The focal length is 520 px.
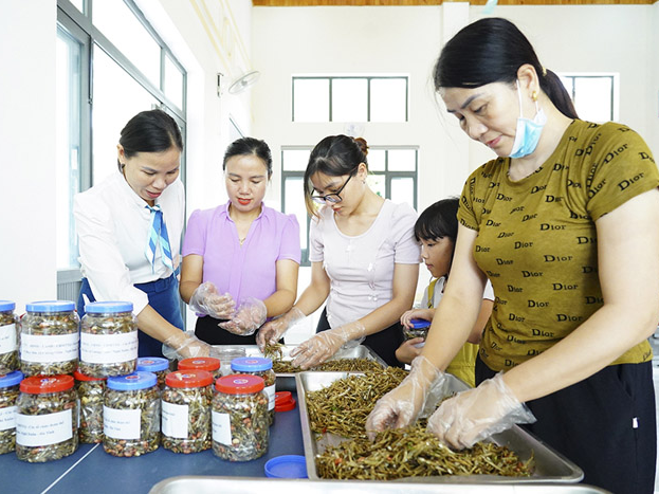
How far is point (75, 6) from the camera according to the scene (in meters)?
2.51

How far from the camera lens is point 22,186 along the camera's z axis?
62.6 inches

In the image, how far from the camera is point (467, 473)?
818mm

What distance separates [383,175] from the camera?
825 centimetres

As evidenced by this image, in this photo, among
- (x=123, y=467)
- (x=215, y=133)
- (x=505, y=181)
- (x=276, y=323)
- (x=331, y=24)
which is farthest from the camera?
(x=331, y=24)

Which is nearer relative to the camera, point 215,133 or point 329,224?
point 329,224

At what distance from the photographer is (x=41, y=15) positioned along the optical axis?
1.69m

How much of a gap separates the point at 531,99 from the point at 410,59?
749 centimetres

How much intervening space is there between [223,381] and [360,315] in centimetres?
110

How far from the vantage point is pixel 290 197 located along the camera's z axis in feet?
27.2

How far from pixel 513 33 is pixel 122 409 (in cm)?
105

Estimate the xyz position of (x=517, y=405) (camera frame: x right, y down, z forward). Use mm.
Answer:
(337, 284, 936)

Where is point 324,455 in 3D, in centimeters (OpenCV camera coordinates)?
(-1, 34, 86)

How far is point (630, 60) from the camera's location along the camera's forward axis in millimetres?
8223

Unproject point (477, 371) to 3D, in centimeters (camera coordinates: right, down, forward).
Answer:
(40, 33, 140)

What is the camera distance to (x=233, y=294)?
203cm

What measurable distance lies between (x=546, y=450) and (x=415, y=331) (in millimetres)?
893

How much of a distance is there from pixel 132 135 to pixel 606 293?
1376mm

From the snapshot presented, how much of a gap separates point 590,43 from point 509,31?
8.47 metres

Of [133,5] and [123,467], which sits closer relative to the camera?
[123,467]

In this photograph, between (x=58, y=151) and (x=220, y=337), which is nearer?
(x=220, y=337)

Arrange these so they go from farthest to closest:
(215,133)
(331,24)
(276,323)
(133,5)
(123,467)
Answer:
(331,24)
(215,133)
(133,5)
(276,323)
(123,467)

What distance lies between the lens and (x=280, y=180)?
823 cm
